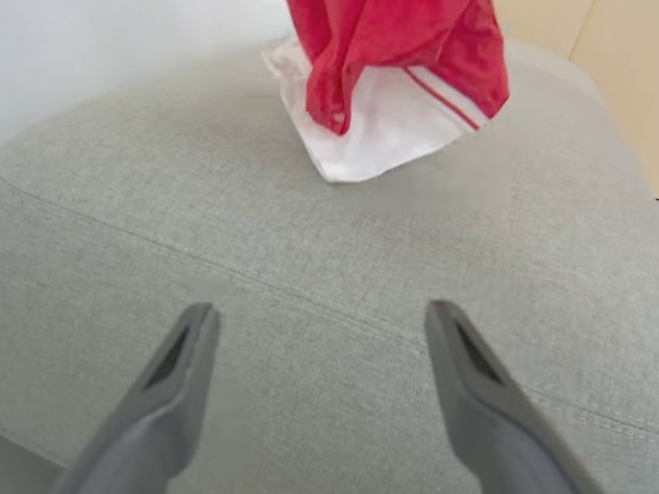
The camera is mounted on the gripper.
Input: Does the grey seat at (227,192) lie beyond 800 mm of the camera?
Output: no
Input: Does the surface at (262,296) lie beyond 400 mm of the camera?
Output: no
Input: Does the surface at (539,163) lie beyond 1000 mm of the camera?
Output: no
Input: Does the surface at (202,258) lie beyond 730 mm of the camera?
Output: no
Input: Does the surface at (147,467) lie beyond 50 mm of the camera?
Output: yes
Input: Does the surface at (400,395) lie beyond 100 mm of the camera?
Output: yes
